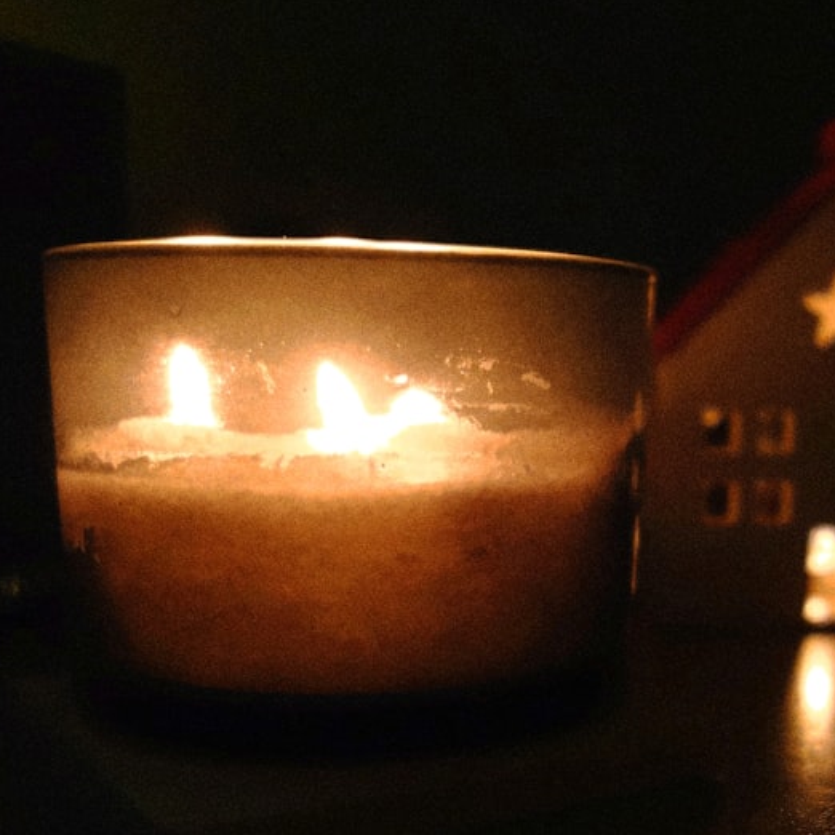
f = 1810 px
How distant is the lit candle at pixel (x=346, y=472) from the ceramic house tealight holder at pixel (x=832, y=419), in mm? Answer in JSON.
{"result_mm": 179}
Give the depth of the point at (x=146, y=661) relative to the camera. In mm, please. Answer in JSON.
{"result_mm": 327}
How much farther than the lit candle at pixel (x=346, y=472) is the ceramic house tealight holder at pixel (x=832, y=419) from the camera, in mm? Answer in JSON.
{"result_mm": 142}
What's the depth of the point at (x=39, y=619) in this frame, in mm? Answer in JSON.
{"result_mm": 448}
